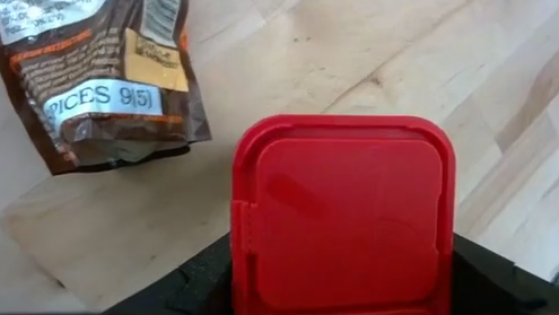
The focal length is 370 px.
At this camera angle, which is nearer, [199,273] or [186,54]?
[199,273]

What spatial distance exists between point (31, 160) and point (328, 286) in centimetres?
11.1

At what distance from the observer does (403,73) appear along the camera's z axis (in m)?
0.178

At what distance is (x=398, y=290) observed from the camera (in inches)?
2.80

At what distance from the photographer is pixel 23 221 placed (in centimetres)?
12.5

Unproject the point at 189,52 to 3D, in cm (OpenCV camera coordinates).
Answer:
(-3.4, -4.0, 14.3)

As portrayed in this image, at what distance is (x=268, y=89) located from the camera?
0.506 feet

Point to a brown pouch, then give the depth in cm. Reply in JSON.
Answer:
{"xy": [94, 55], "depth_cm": 10.6}

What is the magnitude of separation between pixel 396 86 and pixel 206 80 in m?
0.091

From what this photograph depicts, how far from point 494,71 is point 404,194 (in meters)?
0.169

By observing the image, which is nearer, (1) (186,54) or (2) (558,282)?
(1) (186,54)

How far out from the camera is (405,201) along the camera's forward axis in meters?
0.071

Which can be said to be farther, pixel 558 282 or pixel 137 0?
pixel 558 282

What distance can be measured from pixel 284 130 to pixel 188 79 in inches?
2.63

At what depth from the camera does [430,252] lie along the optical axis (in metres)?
0.072

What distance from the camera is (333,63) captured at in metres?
0.165

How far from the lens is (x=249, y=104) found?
5.96 inches

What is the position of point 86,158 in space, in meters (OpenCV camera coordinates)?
(-0.056, 0.000, 0.110)
